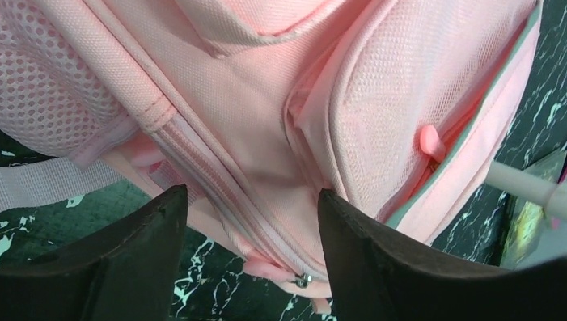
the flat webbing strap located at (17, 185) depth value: 17.9 centimeters.
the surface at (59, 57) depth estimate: 11.0 centimeters.
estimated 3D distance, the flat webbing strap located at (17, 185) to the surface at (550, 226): 88.8 centimeters.
